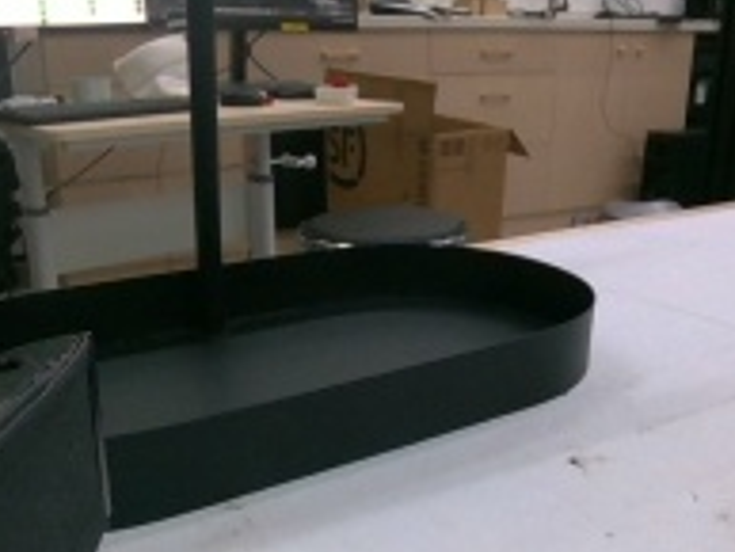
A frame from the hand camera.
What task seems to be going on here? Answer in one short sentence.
No clear action is visible, but the camera may be moving in on an empty dark container on a white tabletop.

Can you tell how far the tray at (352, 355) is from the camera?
roughly 37.3 cm

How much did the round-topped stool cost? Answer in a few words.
Can't tell from the photo.

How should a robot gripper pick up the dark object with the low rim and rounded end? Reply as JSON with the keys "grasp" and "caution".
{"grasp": "pinch the thin upright rim from above, with one finger inside and one outside", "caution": "lift slowly and keep it level, without hitting the upright post"}

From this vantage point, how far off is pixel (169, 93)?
roughly 180.2 cm

